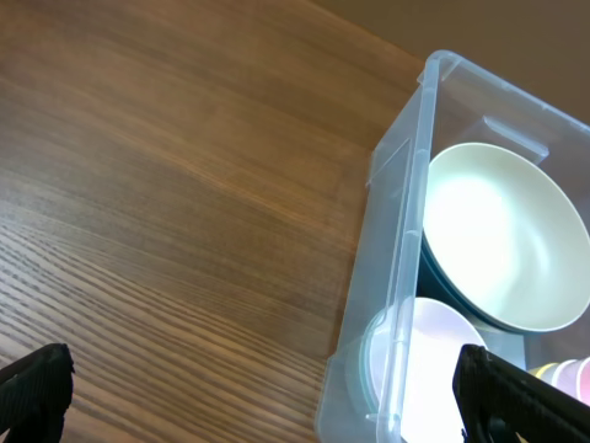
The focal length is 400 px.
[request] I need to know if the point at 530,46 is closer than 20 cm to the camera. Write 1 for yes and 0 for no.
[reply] 0
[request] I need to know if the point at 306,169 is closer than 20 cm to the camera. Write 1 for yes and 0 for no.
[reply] 0
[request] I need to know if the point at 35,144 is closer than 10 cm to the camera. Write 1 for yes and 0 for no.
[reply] 0
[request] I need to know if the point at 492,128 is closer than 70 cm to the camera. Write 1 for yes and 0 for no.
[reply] 1
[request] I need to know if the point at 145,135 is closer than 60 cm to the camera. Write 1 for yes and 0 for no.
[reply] 1
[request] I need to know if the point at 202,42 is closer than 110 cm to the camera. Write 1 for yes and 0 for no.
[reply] 1
